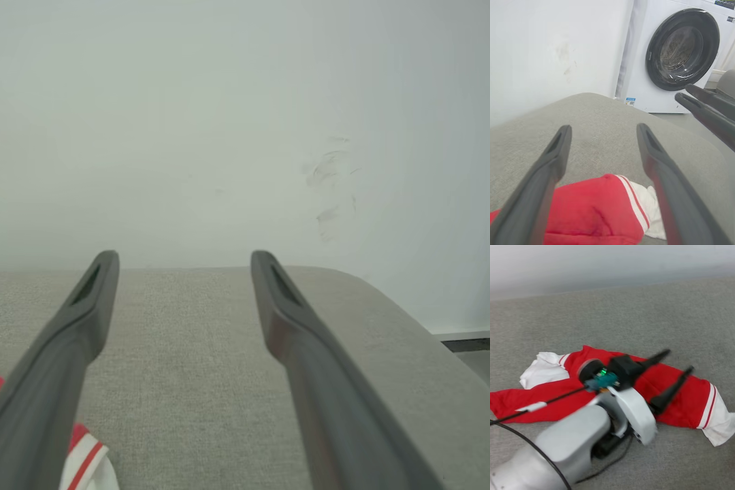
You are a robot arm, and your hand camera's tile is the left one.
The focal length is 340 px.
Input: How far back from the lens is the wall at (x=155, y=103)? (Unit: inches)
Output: 20.9 in
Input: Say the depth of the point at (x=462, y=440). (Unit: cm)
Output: 28.3 cm
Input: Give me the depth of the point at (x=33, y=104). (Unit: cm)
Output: 47.9 cm
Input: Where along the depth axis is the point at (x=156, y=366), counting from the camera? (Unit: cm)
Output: 28.5 cm
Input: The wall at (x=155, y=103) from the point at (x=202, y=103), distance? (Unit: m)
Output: 0.080 m
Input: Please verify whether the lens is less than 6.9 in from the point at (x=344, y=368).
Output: Yes
